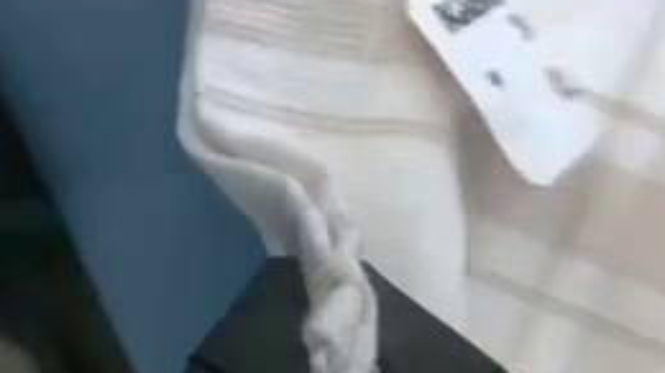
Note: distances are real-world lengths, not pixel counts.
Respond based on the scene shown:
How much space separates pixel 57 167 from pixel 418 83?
7.8 cm

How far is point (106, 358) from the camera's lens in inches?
6.75

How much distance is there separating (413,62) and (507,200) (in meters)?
0.03

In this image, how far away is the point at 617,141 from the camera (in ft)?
0.55

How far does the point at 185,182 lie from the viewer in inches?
6.76

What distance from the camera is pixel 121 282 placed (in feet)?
0.56

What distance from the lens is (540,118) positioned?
0.16 meters

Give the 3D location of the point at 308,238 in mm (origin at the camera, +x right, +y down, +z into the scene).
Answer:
(-3, 7, 107)

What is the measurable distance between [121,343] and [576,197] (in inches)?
3.79

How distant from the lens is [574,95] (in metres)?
0.16

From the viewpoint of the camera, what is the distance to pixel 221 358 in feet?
0.25

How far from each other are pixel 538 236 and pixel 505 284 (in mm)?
11

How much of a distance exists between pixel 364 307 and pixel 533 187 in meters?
0.08

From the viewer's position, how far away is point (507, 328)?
0.16m

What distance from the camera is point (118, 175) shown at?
0.17m

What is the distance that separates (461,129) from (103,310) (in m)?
0.08

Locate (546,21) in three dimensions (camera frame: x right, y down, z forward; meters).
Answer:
(0.041, -0.033, 0.166)

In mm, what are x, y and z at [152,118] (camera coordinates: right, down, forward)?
(-38, -14, 172)
